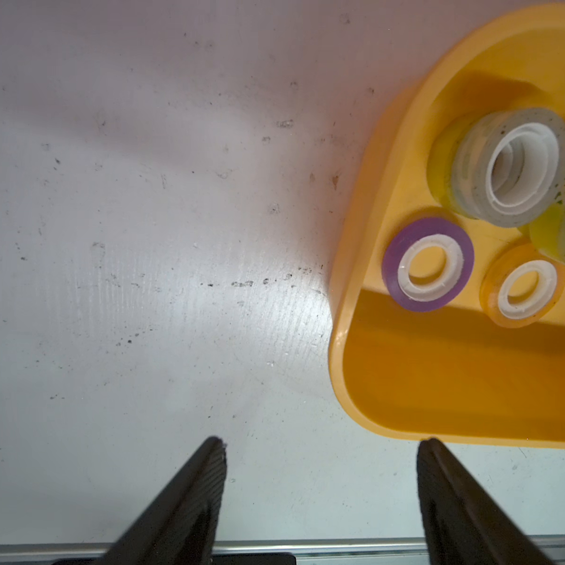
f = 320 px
Which of the storage box located at (453,391) and the orange roll located at (490,288) is the more distant one from the gripper's fingertips? Answer: orange roll
As seen in this image, should the gripper go down or up to get clear of the purple roll located at (397,254)? Answer: down
To place the purple roll located at (397,254) at the orange roll located at (490,288), which direction across the image would it travel, left or right? Answer: right
